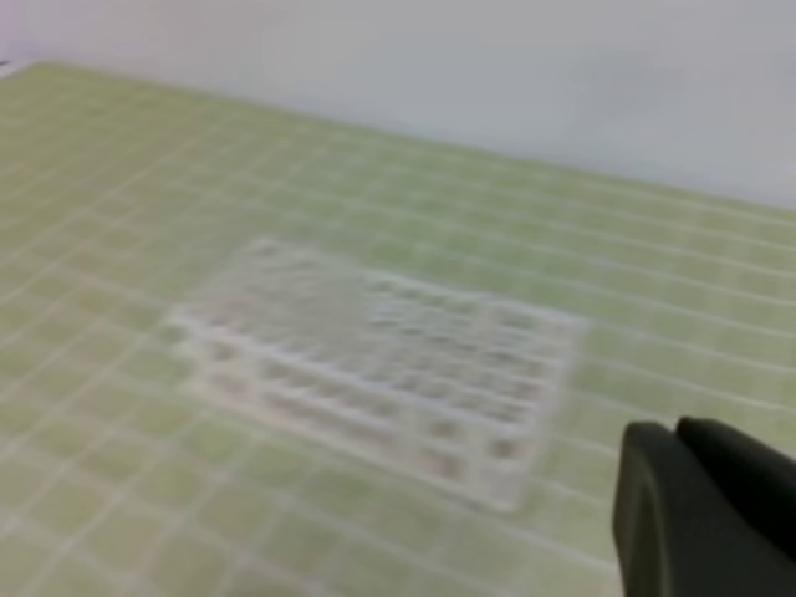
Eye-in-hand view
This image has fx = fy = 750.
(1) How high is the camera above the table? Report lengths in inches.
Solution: 14.2 in.
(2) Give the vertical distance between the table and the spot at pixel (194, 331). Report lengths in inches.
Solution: 2.1 in.
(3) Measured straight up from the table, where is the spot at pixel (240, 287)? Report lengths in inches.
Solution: 2.4 in.
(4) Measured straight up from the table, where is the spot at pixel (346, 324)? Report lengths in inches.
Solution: 2.5 in.
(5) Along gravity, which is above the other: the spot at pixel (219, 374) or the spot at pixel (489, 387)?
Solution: The spot at pixel (489, 387).
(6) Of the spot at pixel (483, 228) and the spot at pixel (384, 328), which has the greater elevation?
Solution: The spot at pixel (384, 328).
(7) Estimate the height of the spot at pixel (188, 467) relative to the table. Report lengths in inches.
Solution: 0.0 in.
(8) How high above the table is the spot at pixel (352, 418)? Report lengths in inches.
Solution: 1.3 in.
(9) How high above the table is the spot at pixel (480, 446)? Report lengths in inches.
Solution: 1.9 in.
